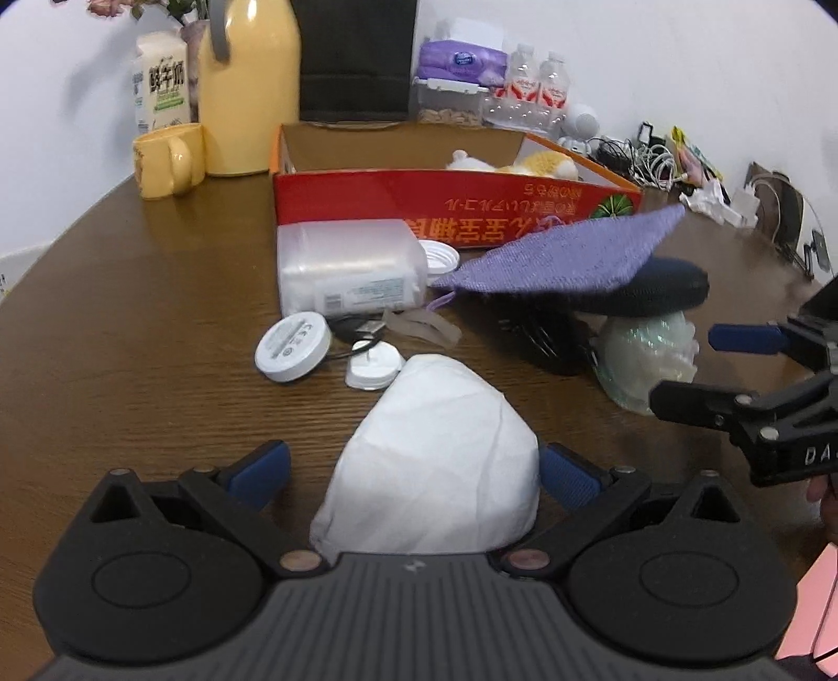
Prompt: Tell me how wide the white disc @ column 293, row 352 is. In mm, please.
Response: Approximately 40 millimeters.

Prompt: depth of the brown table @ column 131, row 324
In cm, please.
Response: About 20.7 centimeters from the camera.

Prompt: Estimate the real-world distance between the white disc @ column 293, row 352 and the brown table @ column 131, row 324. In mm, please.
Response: 134 millimeters

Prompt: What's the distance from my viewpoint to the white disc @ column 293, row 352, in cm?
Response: It's roughly 17.8 centimeters from the lens.

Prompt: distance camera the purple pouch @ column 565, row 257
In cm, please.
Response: The depth is 18.3 centimeters.

